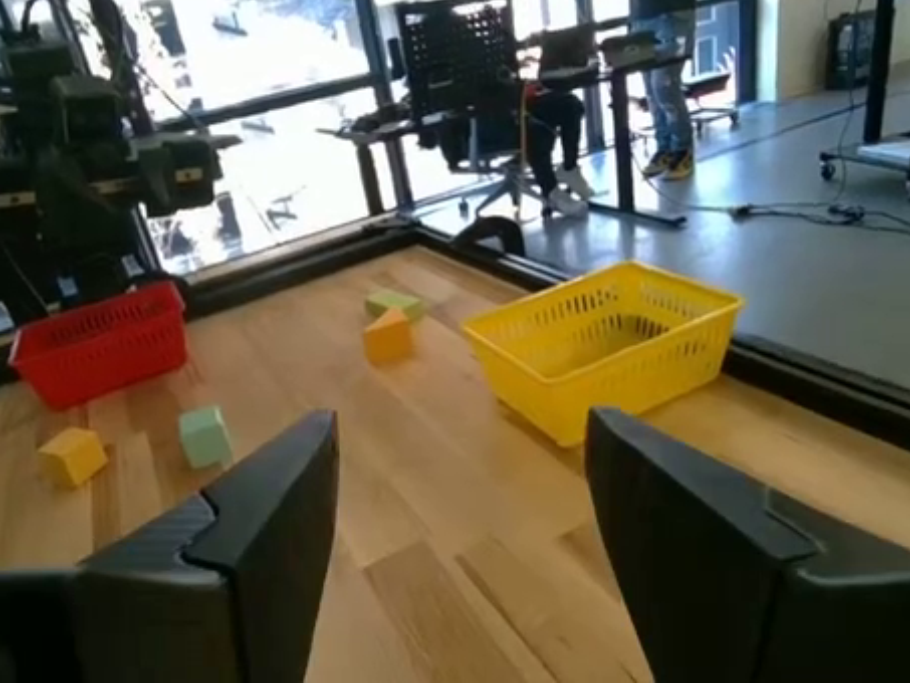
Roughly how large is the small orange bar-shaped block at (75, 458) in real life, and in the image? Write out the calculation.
Real size ≈ 3.9 cm
Endpoints: (58, 434), (88, 476)
Size in pixels = √((88 − 58)² + (476 − 434)²) = 52 px
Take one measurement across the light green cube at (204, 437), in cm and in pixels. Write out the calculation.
Real size ≈ 4.0 cm
Endpoints: (197, 409), (211, 464)
Size in pixels = √((211 − 197)² + (464 − 409)²) = 57 px
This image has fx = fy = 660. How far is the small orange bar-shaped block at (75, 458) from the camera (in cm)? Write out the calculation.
Distance = focal length × real size ÷ size in pixels = 660 × 3.9 ÷ 52 = 49.5 cm
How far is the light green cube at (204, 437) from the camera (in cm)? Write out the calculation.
Distance = focal length × real size ÷ size in pixels = 660 × 4.0 ÷ 57 = 46.3 cm
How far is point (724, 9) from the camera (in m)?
4.437
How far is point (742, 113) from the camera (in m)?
4.840
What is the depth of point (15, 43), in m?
0.571
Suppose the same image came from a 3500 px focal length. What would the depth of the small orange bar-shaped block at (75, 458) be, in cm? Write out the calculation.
Distance = focal length × real size ÷ size in pixels = 3500 × 3.9 ÷ 52 = 262.5 cm
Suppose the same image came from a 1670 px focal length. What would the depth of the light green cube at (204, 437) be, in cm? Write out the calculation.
Distance = focal length × real size ÷ size in pixels = 1670 × 4.0 ÷ 57 = 117.2 cm
